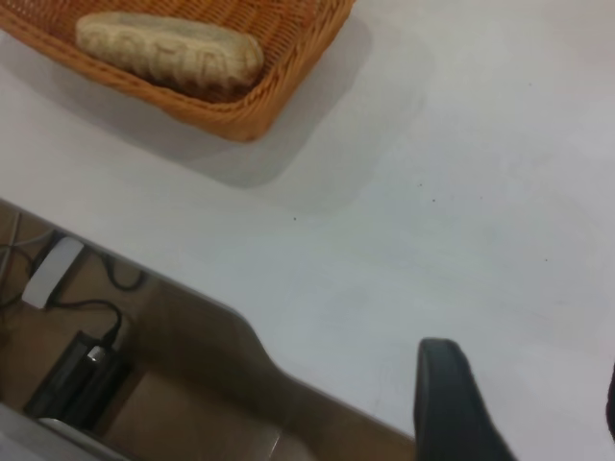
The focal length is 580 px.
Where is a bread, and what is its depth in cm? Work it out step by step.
Pixel: (190, 57)
Edges: (77, 37), (260, 69)
Size in pixels = sqrt((260 - 77)**2 + (69 - 37)**2) = 186 px
Actual size ~ 13.6 cm
Depth = focal length * actual size / size in pixels = 580 * 13.6 / 186 = 42.4 cm
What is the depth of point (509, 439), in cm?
38.1
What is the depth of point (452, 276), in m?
0.424
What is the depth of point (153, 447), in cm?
107.8
